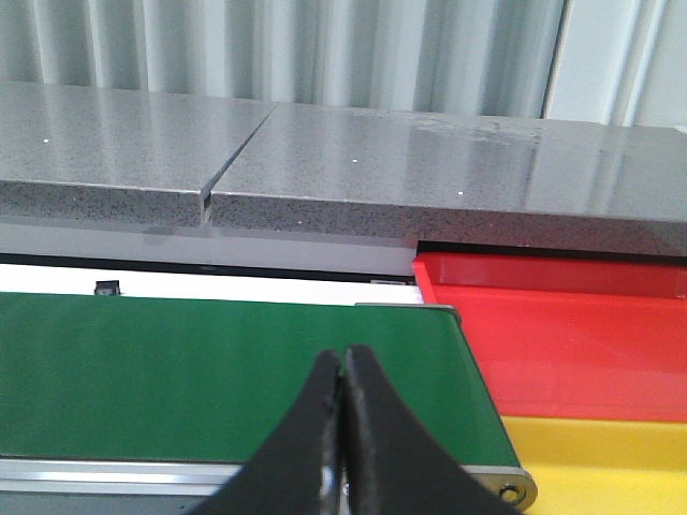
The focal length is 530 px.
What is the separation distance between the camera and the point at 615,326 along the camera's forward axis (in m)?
0.516

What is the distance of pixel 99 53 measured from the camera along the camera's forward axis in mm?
1080

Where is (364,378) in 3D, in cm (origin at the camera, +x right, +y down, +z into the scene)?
(0.4, 2.4, 9.6)

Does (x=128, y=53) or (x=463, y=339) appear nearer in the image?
(x=463, y=339)

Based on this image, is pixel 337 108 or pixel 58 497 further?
pixel 337 108

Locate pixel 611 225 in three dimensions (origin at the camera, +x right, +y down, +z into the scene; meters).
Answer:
(0.272, -0.019, 0.534)

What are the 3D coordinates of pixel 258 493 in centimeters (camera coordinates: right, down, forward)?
(-1.0, 3.0, 6.5)

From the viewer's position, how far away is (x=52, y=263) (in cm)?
56.7

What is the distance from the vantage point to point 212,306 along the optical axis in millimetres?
377

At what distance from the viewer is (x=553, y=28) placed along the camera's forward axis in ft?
3.320

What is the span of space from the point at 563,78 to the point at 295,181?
2.326 ft

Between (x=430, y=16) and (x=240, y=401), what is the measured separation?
3.072 ft

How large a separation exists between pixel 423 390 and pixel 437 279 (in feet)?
0.891

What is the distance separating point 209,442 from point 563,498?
0.217 m

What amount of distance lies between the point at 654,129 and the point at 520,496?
1.006m

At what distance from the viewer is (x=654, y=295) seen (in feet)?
1.878

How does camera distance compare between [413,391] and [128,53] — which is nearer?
[413,391]

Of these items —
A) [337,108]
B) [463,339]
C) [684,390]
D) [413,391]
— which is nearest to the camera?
[413,391]

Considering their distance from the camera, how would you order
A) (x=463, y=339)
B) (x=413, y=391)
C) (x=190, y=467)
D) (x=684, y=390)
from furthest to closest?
(x=684, y=390) → (x=463, y=339) → (x=413, y=391) → (x=190, y=467)

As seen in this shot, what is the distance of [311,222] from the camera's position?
53.6 cm

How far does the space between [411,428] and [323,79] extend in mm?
1066

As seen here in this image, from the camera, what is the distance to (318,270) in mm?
577

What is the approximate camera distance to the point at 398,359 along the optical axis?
1.093 feet
